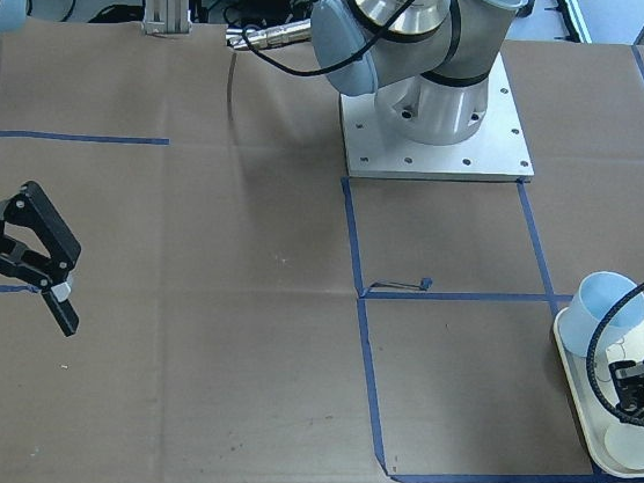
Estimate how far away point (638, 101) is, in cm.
117.6
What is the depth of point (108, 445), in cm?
87.0
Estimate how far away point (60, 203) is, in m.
1.032
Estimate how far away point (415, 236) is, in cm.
103.4
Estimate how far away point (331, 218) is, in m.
1.041
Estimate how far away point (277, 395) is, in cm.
91.0
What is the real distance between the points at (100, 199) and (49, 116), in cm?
16.4
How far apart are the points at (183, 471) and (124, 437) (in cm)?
7.5
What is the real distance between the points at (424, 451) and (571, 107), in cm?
60.9
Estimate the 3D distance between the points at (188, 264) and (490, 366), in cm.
38.0
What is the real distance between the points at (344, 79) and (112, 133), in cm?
33.0
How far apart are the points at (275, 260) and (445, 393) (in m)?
0.262
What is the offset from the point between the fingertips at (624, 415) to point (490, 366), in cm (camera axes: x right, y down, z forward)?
-10.5, -4.9, 10.6
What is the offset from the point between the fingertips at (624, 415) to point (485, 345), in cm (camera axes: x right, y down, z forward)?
-10.7, -7.4, 11.6
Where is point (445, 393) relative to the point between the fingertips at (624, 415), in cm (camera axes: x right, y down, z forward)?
-16.4, -1.9, 8.1
